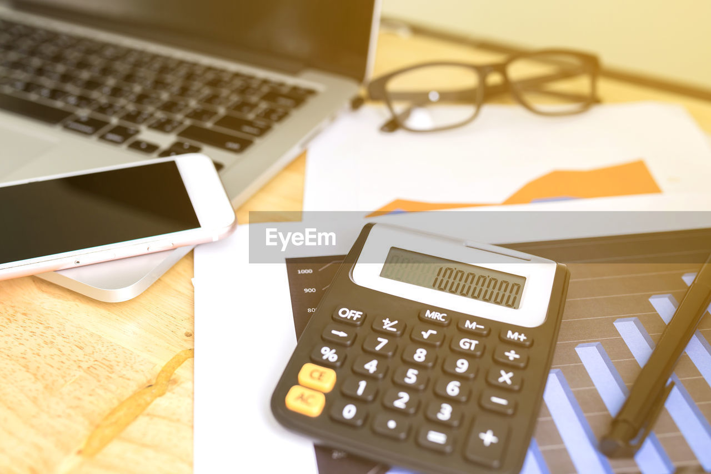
Depth of the eyeglass frame at (482, 86) from the viewer?
about 48.0 cm
Sanity check: how long is the laptop key at (215, 139) really?
about 3.8 cm
Quick check: how far is the laptop key at (215, 139) from the white calculator top panel at (462, 257)?
about 15.8 cm
Estimate how far from the lens the white calculator top panel at (462, 257) is.
about 34.9 cm
Give the true size of the calculator display screen at (454, 277) along its longest axis.
about 6.2 cm
How long is the eyeglass frame at (482, 86) physically?
about 14.4 cm
What would the calculator keypad at (419, 380) measure tip to tip?
about 8.7 cm
